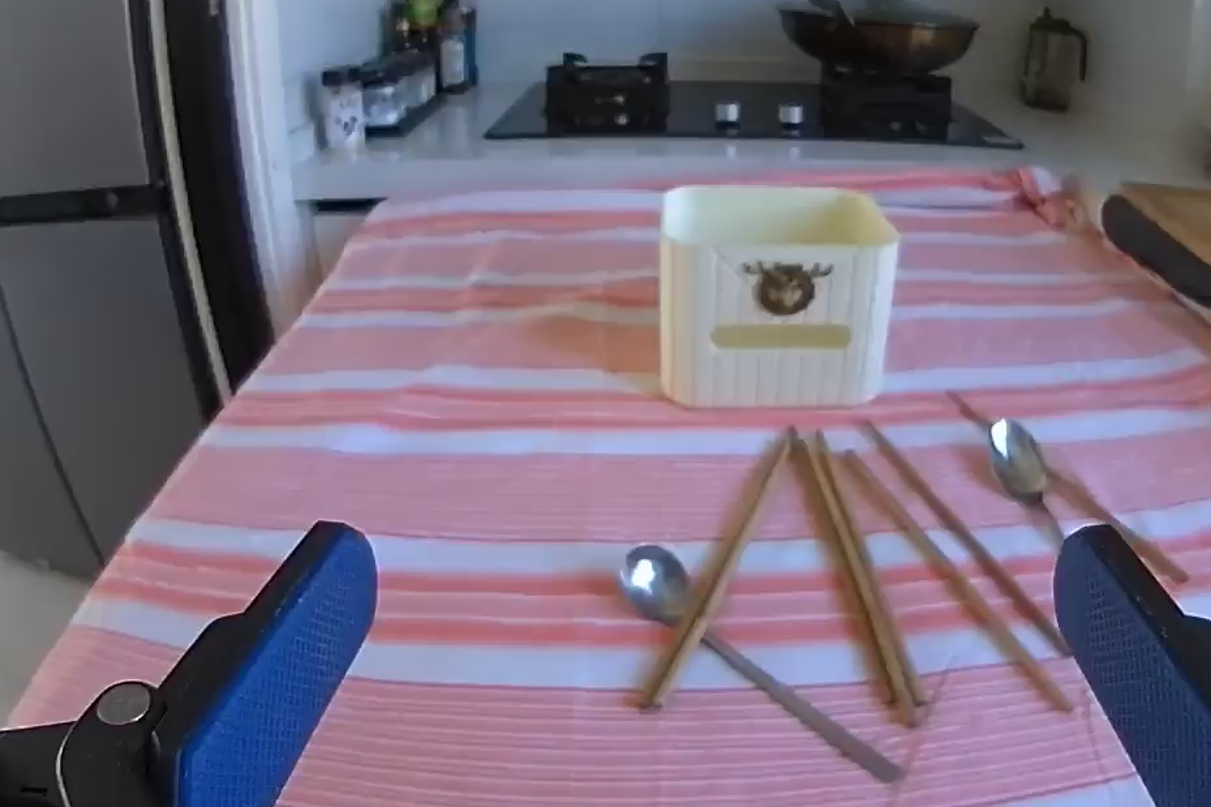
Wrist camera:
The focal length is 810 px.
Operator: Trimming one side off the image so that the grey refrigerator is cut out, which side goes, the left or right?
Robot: left
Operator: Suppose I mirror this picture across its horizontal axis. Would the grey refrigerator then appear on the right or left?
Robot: left
